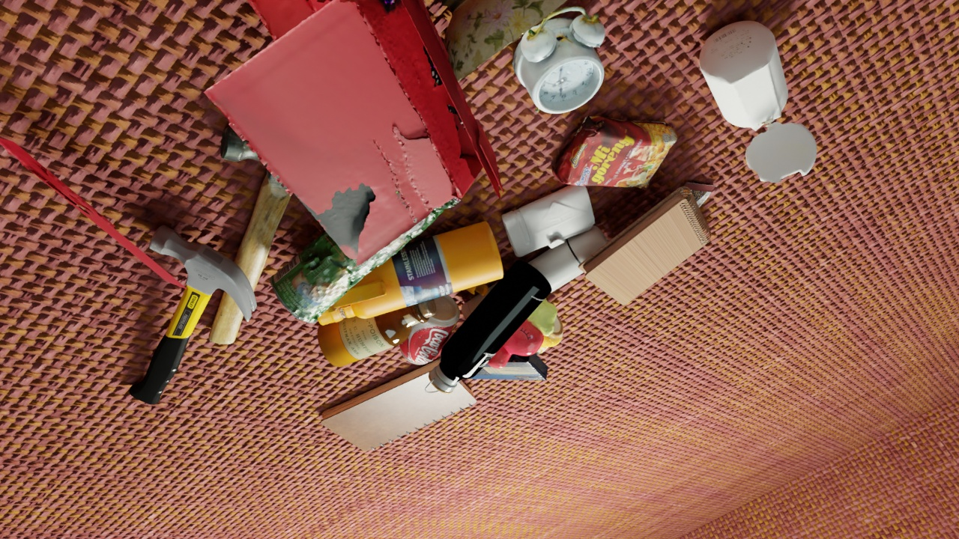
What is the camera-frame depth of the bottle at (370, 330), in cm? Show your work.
Opposite edges: (319, 344), (434, 314)
Actual size parallel to the image plane ≈ 15.7 cm
Size in pixels = √((434 - 319)² + (344 - 314)²) = 119 px
Focal length ≈ 690 px
Distance from the camera = focal length · actual size / size in pixels = 690 · 15.7 / 119 = 91.0 cm
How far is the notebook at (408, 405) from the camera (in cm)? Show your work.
Opposite edges: (341, 437), (460, 383)
Actual size parallel to the image plane ≈ 22.2 cm
Size in pixels = √((460 - 341)² + (437 - 383)²) = 131 px
Distance from the camera = focal length · actual size / size in pixels = 690 · 22.2 / 131 = 116.9 cm
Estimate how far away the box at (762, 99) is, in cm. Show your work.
Opposite edges: (726, 25), (786, 177)
Actual size parallel to the image plane ≈ 17.7 cm
Size in pixels = √((786 - 726)² + (177 - 25)²) = 163 px
Distance from the camera = focal length · actual size / size in pixels = 690 · 17.7 / 163 = 74.9 cm
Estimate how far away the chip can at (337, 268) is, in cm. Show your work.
Opposite edges: (303, 321), (420, 224)
Actual size parallel to the image plane ≈ 16.7 cm
Size in pixels = √((420 - 303)² + (321 - 224)²) = 152 px
Distance from the camera = focal length · actual size / size in pixels = 690 · 16.7 / 152 = 75.8 cm
